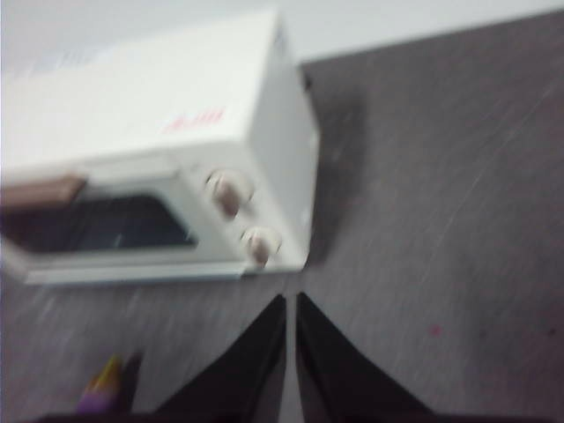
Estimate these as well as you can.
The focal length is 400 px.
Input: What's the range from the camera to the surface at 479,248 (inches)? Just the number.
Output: 15.3
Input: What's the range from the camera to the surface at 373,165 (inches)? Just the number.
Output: 19.7
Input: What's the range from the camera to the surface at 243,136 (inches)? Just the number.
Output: 10.6
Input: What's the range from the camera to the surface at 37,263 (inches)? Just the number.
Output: 18.8
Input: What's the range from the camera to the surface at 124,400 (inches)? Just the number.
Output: 15.3
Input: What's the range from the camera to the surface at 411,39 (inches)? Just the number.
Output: 26.3
